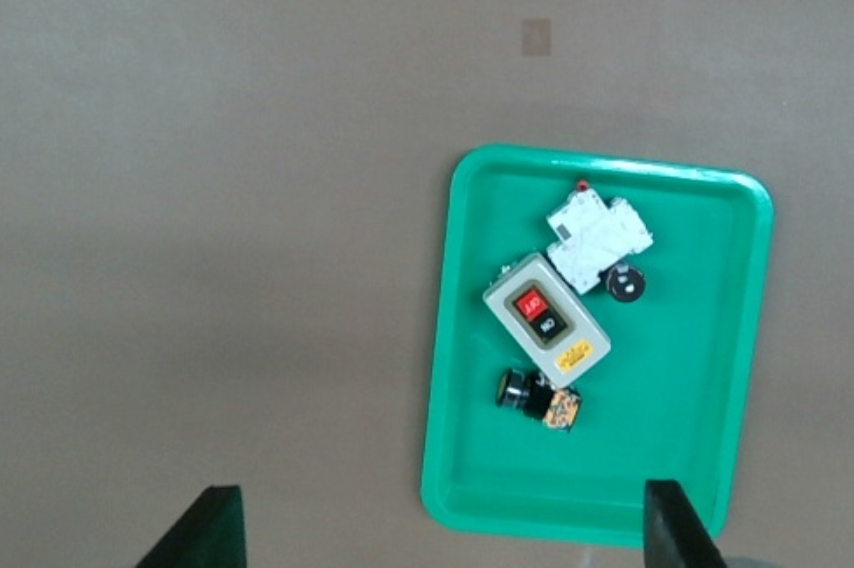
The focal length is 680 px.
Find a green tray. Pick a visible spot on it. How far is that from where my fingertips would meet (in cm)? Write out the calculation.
Where the fingertips would meet: at (447, 496), depth ≈ 16.4 cm
Green tray: at (665, 397), depth ≈ 59.2 cm
Forward = object depth - fingertip depth = 59.2 - 16.4 = 42.8 cm
Right of the fingertips ≈ 16.4 cm
Down from the fingertips ≈ 7.6 cm
Distance = √(forward² + right² + down²) = √(42.8² + 16.4² + 7.6²) = 46.5 cm
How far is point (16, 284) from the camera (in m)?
0.581
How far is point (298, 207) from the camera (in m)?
0.573
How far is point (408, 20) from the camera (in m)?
0.552
